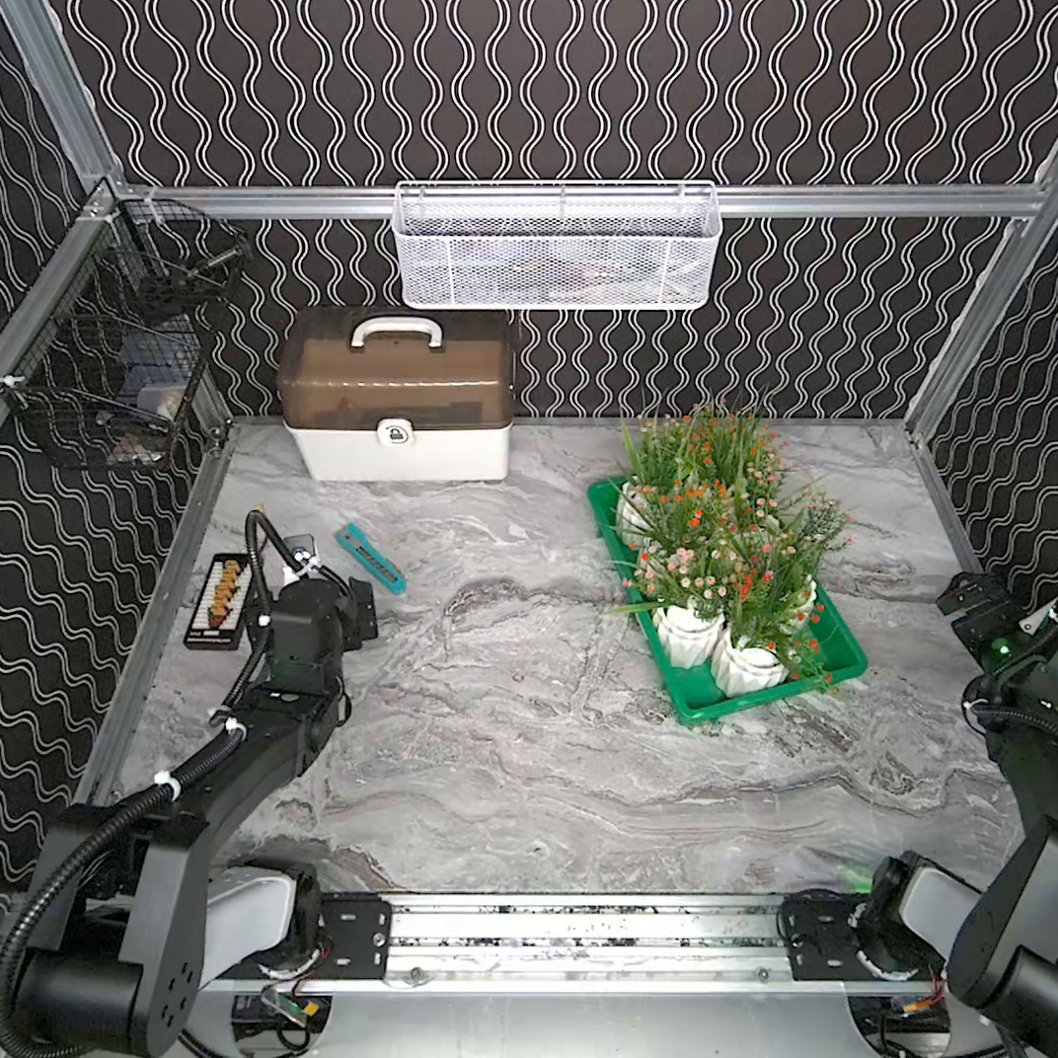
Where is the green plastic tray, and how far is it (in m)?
(831, 650), 0.950 m
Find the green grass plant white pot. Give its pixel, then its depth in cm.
(661, 463), 100.5 cm
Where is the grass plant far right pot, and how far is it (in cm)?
(765, 636), 88.5 cm
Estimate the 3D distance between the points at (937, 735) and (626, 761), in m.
0.38
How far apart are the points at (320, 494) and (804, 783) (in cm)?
77.7
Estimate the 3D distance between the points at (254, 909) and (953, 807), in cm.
74.9
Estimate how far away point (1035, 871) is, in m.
0.43
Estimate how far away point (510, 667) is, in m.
0.95
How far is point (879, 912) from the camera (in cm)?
69.2
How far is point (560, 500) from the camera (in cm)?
113.0
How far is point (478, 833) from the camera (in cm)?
82.8
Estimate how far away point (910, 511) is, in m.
1.11
